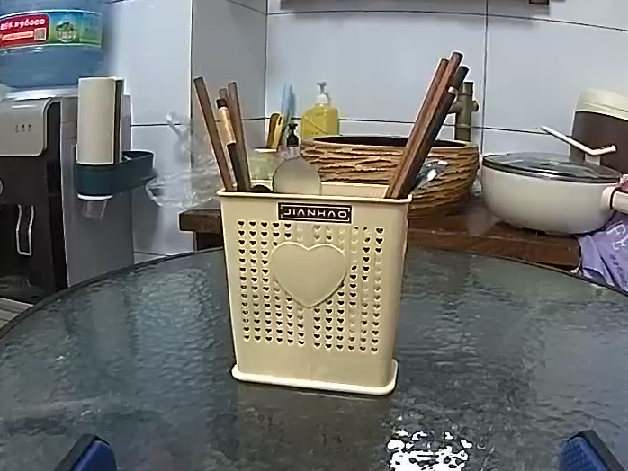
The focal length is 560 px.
* **width of the basket at [313, 266] in scene:** 13 cm
* **less depth (the pot at [542, 192] vs the basket at [313, 266]):** The basket
